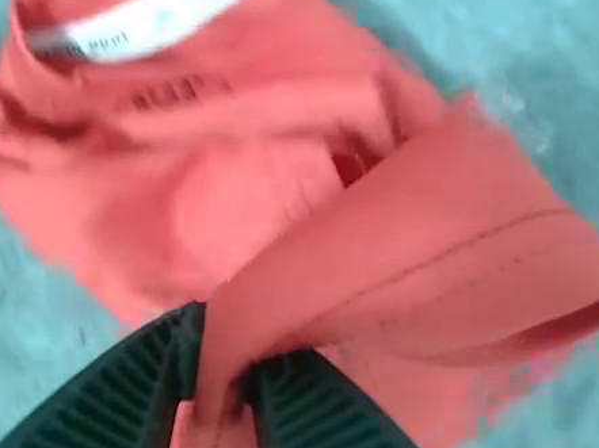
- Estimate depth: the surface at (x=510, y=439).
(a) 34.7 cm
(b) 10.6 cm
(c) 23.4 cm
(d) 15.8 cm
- c
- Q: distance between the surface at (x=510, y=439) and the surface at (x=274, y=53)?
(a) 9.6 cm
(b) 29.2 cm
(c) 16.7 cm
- c
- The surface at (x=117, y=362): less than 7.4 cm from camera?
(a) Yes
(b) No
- b
